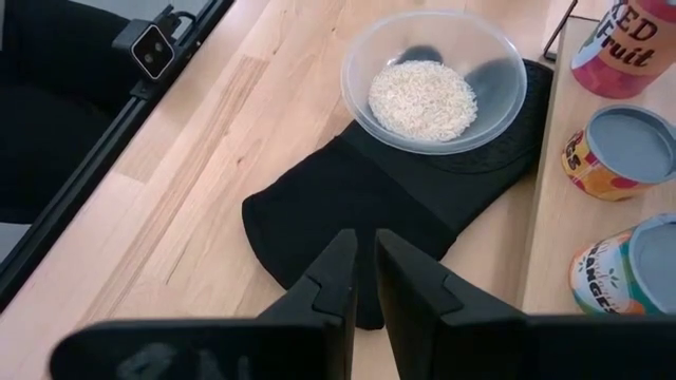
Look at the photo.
**how far is the hand from the can at x=625, y=56 at the finger tips**
290 millimetres

